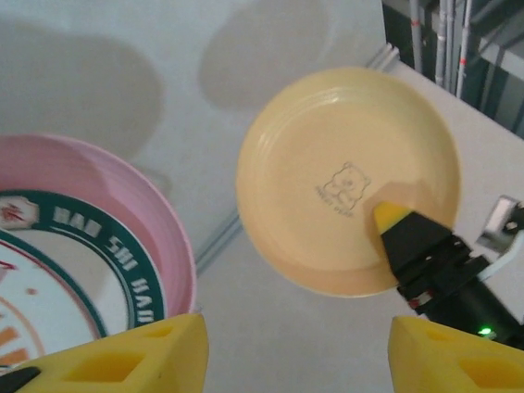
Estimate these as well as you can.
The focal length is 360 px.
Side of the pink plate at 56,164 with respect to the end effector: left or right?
Left.
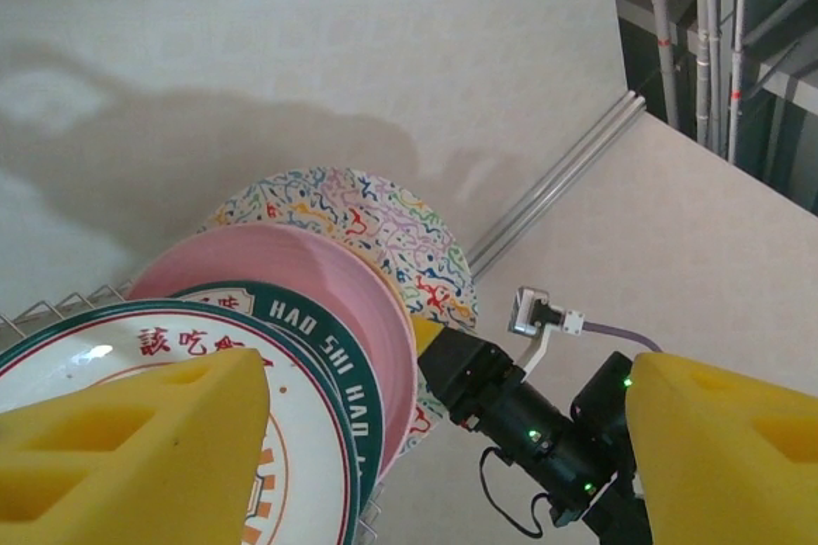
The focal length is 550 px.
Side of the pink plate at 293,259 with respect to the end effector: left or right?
Left.
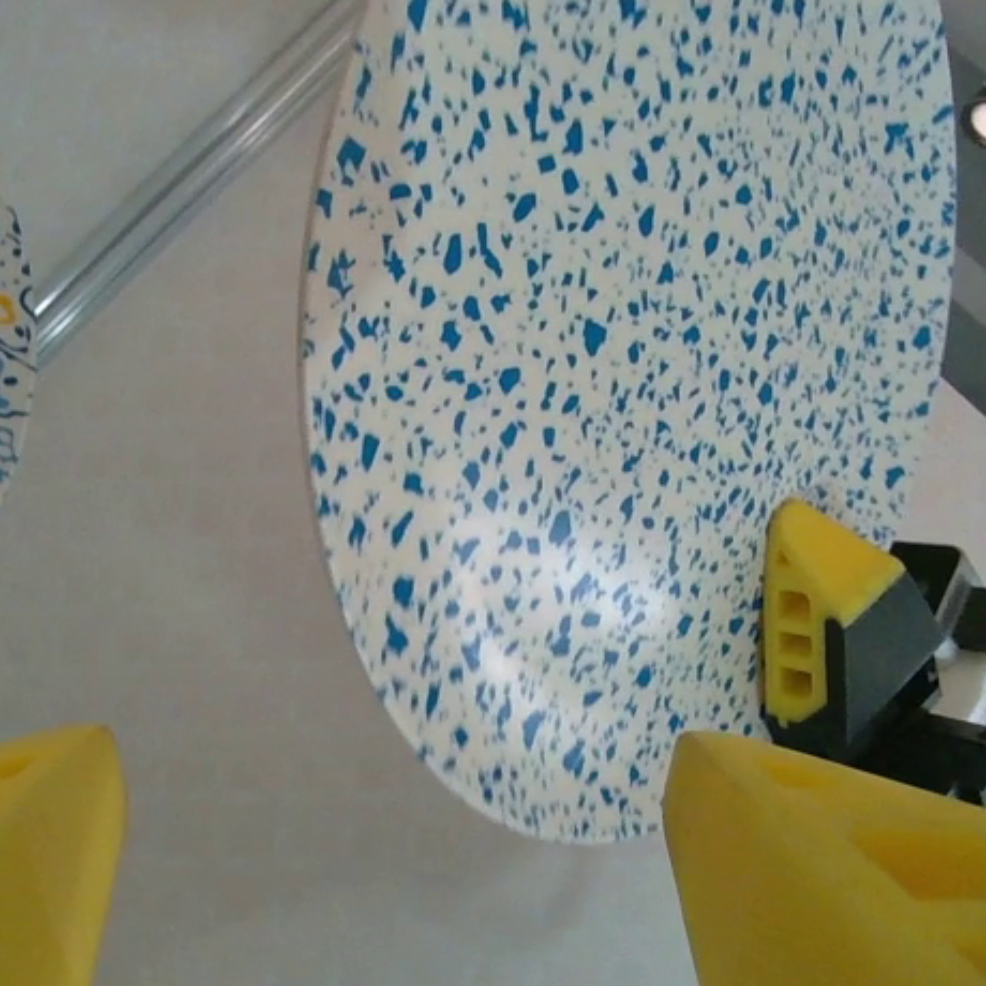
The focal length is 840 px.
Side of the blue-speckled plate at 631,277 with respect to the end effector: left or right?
Right.
